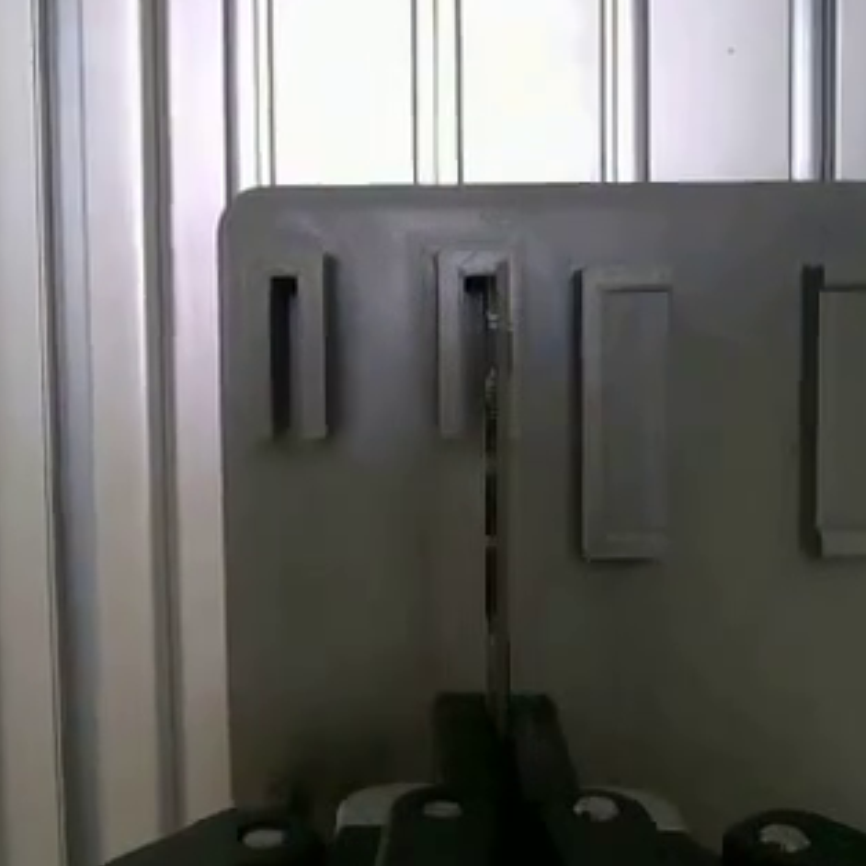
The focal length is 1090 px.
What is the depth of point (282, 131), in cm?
22.8
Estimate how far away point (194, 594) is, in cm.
23.2
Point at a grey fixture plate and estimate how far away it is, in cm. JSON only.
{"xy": [748, 649], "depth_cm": 22.6}
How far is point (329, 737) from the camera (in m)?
0.23
